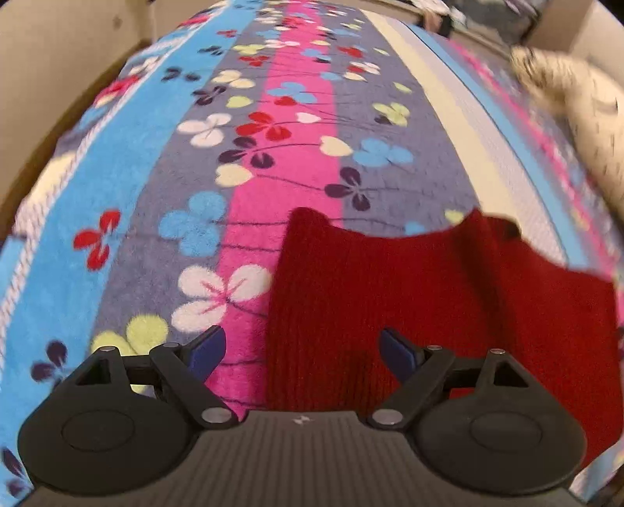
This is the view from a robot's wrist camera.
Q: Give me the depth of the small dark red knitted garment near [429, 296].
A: I'd say 9 inches.
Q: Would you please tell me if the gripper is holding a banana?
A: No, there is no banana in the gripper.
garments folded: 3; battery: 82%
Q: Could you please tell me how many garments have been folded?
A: 3 garments
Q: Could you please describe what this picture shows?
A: A dark red knitted item lies on a colourful striped, flower-patterned bed cover, with a black two-fingered gripper in the foreground.
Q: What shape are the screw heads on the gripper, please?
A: Round
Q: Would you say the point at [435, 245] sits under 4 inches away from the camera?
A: nope
